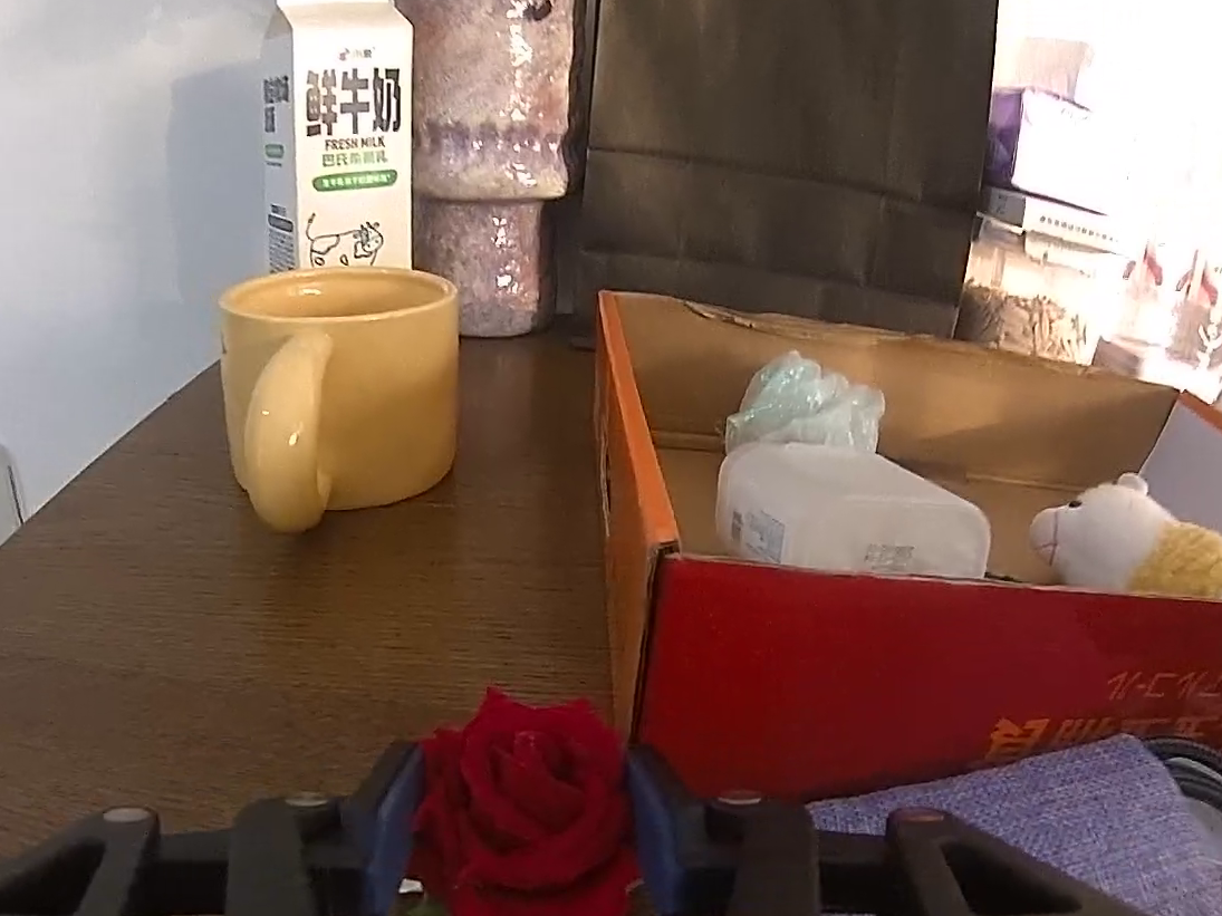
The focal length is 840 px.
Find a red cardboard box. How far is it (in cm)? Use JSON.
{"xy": [979, 674], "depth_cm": 16.5}
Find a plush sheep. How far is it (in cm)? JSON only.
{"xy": [1168, 557], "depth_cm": 21.4}
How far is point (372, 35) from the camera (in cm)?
39.8
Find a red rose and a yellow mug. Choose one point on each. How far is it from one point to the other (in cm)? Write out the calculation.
Red rose: at (532, 825), depth ≈ 13.6 cm
Yellow mug: at (343, 395), depth ≈ 28.7 cm
Gap in the image plane ≈ 12.2 cm
Depth gap = 28.7 - 13.6 = 15.1 cm
Straight-line distance = √(gap in the image plane² + depth gap²) = √(12.2² + 15.1²) = 19.4 cm
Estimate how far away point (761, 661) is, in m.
0.165
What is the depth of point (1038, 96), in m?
0.387
